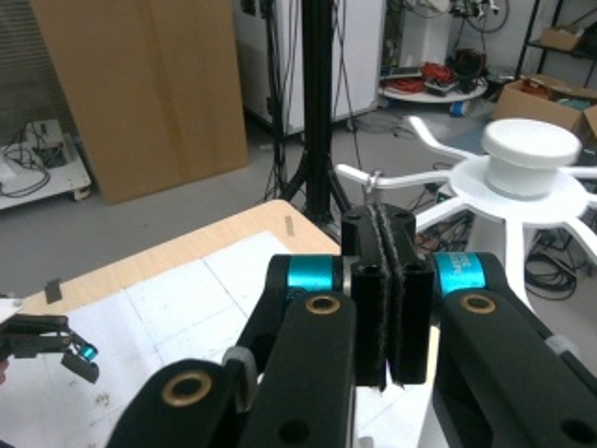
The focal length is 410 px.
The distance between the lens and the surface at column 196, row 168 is 2.14 m.
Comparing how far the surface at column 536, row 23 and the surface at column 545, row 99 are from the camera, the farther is the surface at column 536, row 23.
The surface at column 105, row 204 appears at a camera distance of 2.01 m.
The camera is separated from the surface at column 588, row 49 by 2.45 m.
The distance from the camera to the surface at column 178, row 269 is 0.70 m.
